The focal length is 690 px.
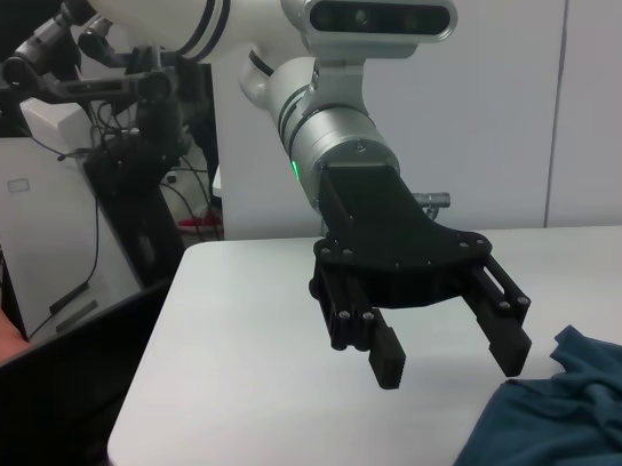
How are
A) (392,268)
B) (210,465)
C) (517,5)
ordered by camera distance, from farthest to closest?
(517,5)
(210,465)
(392,268)

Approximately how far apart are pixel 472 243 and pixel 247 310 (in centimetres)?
34.2

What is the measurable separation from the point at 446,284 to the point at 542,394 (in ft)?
0.65

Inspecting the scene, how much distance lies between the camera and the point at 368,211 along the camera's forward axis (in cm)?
37.6

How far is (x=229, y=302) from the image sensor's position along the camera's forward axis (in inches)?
26.69

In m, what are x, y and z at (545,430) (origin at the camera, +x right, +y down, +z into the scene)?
(0.157, 0.132, 0.462)

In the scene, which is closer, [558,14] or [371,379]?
[371,379]

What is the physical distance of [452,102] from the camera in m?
0.80

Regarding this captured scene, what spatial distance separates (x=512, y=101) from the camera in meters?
0.80

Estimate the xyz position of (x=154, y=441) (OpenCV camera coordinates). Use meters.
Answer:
(-0.105, 0.141, 0.475)

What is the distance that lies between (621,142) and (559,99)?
94 mm

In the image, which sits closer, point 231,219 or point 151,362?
point 151,362

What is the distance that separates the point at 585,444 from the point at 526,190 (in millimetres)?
448

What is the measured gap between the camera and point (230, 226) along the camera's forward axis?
0.87 m

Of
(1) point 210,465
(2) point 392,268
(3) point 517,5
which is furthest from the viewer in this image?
(3) point 517,5

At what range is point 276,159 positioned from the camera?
0.83m

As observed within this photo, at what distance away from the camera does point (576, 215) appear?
0.85 m

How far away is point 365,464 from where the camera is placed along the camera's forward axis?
444mm

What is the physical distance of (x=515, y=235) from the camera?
81.1 centimetres

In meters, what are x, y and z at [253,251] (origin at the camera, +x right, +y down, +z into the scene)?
(-0.067, 0.022, 0.803)

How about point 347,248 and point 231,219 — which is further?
point 231,219

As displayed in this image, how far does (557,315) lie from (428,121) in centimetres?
29.3

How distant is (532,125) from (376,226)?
0.51m
